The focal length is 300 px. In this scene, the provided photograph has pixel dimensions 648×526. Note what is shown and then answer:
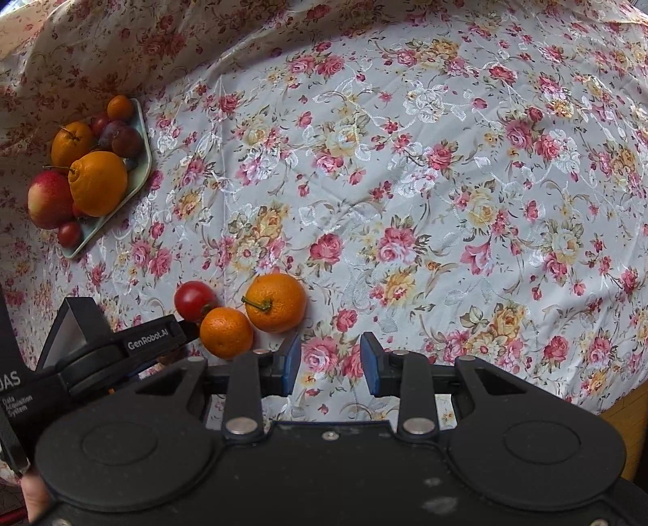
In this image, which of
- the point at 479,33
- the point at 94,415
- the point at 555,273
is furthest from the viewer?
the point at 479,33

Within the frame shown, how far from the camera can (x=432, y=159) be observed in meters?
0.215

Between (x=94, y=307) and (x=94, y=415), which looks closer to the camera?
(x=94, y=415)

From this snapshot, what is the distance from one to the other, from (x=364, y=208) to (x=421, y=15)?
0.783 feet

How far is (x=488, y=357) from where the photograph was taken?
0.196 m

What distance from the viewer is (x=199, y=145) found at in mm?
244

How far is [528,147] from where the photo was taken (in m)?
0.203

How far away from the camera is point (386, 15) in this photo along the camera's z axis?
0.771ft

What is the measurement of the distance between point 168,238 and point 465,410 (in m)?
0.262

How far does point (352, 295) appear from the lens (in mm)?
216

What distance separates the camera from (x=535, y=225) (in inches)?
7.78

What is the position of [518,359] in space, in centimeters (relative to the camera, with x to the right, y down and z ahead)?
(14.0, 7.1, 19.0)

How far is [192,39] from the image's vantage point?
0.221 meters

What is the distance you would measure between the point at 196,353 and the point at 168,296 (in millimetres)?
57

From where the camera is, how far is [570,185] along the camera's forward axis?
19.3 cm

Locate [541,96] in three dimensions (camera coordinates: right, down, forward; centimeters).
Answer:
(19.9, -16.1, 20.3)

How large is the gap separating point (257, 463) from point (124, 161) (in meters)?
0.344

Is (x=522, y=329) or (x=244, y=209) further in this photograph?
(x=244, y=209)

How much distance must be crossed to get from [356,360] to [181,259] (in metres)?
0.169

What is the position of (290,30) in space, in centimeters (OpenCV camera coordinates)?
(-4.1, -23.2, 23.2)

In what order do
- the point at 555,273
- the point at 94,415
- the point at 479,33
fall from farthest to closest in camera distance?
the point at 479,33 → the point at 555,273 → the point at 94,415

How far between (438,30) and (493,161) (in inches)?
6.39

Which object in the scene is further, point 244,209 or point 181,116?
point 181,116
